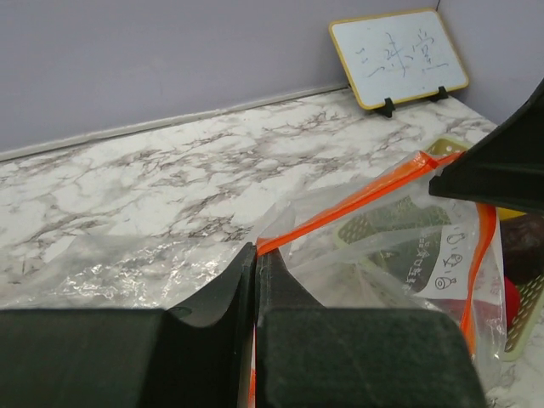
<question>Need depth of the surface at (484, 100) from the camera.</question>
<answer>approximately 74.7 centimetres</answer>
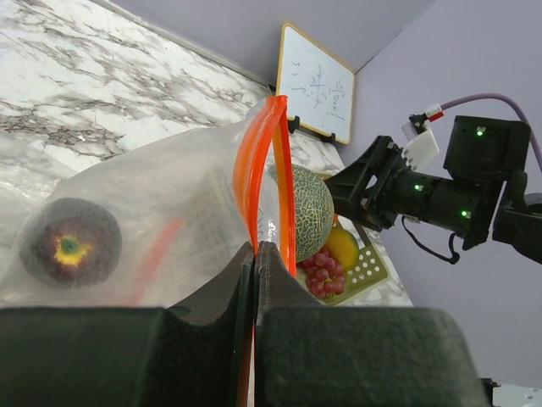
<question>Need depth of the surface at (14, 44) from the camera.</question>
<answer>approximately 39.4 centimetres</answer>
